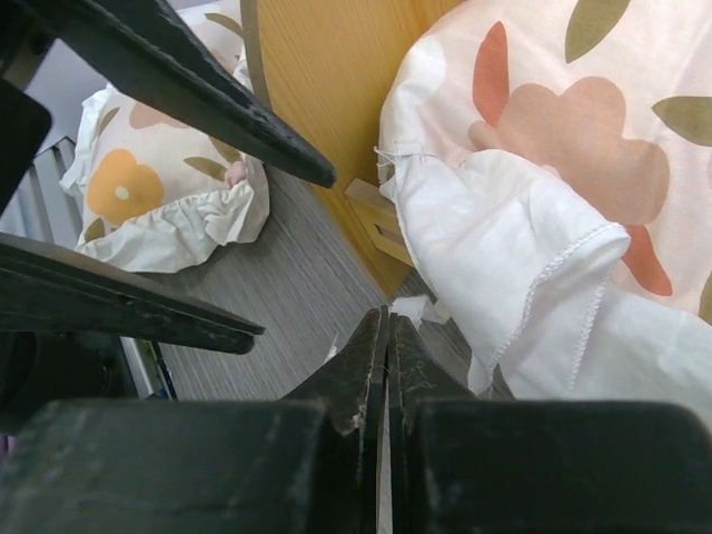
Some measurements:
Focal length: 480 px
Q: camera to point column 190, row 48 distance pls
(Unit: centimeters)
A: Somewhere near 10.7 cm.
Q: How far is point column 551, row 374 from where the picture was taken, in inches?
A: The depth is 5.5 in.
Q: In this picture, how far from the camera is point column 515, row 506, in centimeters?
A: Close to 2.9 cm.
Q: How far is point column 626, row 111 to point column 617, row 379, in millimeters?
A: Best guess: 92 mm.
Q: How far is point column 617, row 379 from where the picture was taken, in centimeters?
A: Point column 617, row 379 sits about 15.5 cm away.
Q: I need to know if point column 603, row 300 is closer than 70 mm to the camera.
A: No.
